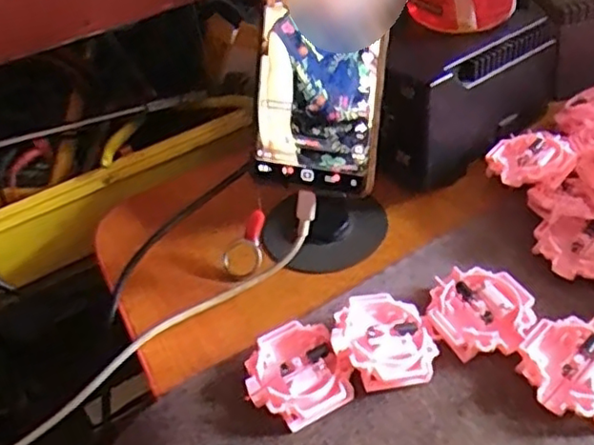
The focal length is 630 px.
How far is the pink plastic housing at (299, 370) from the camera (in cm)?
32.0
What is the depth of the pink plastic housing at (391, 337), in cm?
32.7
